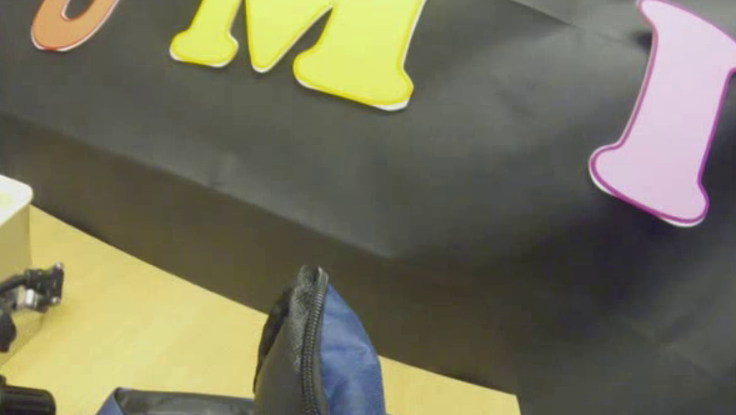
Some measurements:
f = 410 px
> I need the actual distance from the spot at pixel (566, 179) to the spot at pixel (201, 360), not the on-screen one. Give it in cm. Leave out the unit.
48.3
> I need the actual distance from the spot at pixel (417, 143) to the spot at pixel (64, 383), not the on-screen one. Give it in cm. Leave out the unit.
49.4
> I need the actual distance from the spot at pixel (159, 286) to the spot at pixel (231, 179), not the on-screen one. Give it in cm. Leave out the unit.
22.0
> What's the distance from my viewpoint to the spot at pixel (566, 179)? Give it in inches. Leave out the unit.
16.3
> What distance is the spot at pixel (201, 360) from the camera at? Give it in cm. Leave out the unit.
43.3
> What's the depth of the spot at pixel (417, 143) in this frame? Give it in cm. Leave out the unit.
45.5
